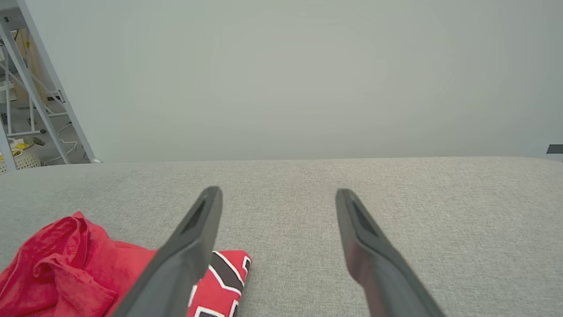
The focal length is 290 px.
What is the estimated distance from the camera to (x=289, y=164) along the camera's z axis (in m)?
0.463

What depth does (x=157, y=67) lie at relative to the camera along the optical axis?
66.5cm

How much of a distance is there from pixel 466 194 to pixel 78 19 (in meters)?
0.840

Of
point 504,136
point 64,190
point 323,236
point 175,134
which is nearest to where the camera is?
point 323,236

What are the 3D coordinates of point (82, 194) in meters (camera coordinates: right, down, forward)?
(-0.301, 0.054, 0.417)

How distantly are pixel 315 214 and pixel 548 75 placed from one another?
517mm

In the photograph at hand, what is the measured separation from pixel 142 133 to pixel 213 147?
0.210 meters

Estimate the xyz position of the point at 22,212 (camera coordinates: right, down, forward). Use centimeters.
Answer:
(-37.3, 7.8, 38.6)

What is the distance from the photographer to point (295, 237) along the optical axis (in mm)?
294

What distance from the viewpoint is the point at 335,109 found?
2.048 feet

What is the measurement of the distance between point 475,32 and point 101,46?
78.2 cm

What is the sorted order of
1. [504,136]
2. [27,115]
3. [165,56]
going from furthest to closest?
[27,115]
[165,56]
[504,136]

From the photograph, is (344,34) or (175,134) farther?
(175,134)

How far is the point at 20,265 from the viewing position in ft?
0.690

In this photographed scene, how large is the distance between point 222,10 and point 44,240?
505 mm

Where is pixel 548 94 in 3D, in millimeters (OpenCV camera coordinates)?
(483, -116, 531)

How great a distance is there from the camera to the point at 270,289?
242 millimetres

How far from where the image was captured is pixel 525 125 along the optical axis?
0.564m

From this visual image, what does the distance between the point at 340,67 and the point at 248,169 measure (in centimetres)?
28.9

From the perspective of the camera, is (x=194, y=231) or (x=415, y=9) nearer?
(x=194, y=231)

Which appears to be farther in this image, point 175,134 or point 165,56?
point 175,134

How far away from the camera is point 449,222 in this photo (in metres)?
0.300

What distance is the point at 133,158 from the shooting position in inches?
32.38
